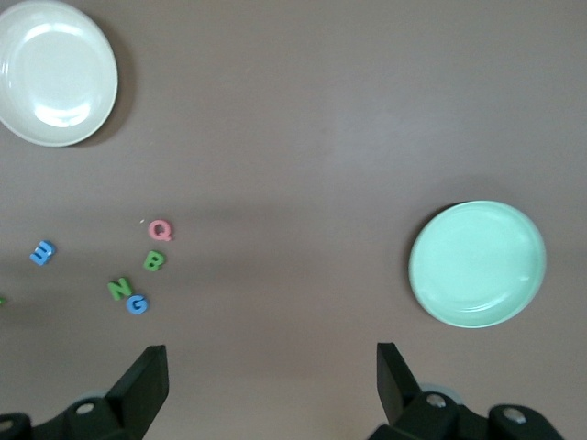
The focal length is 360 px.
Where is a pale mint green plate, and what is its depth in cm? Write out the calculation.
Location: (478, 258)
Edge pixels: (409, 264), (545, 264)
Apparent span = 545 − 409 = 136 px
Real span ≈ 20.3 cm
Depth = focal length × real span ÷ apparent span = 360 × 20.3 ÷ 136 = 53.7 cm
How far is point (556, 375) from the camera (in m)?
0.580
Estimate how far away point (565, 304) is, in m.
0.562
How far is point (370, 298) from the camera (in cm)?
56.9
